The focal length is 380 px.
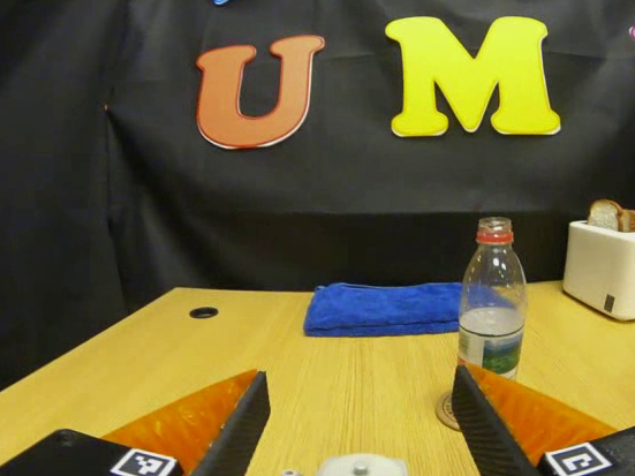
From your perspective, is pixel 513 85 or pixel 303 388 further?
pixel 513 85

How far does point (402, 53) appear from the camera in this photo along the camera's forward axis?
63.9 cm

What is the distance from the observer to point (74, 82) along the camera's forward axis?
2.268 feet

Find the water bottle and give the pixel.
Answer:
(492, 314)

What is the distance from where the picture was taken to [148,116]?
79.1cm

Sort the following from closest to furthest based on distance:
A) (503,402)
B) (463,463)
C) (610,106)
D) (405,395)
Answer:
(503,402)
(463,463)
(405,395)
(610,106)

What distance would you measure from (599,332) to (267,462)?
19.00 inches

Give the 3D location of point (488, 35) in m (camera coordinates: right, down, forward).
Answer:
(0.332, -0.467, 0.579)

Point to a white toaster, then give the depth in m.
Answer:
(618,267), 0.420 m

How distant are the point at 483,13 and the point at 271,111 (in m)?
0.516

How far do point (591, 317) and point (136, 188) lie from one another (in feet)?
3.303

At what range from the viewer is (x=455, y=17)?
1.944ft

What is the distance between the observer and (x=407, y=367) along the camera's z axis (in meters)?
0.424

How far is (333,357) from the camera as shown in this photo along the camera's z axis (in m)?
0.464

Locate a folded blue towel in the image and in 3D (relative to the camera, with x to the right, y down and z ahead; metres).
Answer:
(383, 310), at (0.099, 0.128, 0.551)

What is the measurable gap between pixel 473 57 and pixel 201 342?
759 millimetres

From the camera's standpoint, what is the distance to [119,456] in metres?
0.069

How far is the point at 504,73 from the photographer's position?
584 millimetres

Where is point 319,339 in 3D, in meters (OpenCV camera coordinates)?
(0.001, 0.169, 0.522)

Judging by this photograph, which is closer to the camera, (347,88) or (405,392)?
(405,392)
